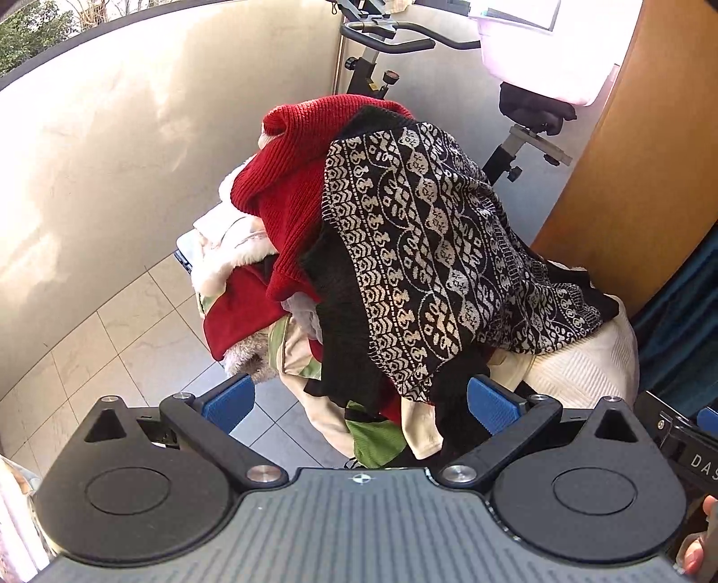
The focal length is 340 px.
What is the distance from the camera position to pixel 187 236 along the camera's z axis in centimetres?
69.5

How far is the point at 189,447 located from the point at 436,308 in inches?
12.58

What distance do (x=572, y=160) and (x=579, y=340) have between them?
699mm

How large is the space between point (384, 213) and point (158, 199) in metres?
1.13

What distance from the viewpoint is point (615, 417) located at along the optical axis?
2.88 inches

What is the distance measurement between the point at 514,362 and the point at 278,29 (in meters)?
1.42

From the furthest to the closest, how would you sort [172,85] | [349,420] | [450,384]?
[172,85], [349,420], [450,384]

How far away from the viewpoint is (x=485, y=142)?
1204 mm

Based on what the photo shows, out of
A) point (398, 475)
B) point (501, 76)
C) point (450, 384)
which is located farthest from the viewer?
point (501, 76)

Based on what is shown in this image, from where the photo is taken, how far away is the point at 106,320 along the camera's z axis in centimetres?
108.8

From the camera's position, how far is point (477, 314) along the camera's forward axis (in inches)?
14.42

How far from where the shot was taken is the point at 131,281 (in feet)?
3.94

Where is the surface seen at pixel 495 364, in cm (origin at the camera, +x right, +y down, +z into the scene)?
(18.1, 9.2, 42.8)

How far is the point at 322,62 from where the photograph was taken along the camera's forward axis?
127.6 cm

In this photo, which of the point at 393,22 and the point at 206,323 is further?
the point at 393,22

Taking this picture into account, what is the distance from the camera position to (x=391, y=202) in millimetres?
387

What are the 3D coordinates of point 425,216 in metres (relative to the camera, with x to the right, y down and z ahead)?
(0.074, -0.096, 0.383)

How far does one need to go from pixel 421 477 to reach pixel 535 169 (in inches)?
47.41

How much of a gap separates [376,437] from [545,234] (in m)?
0.58

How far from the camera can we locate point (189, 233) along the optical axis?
698 millimetres

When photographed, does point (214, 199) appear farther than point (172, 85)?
Yes

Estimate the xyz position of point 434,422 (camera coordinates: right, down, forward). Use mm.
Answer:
(97, 169, 426)
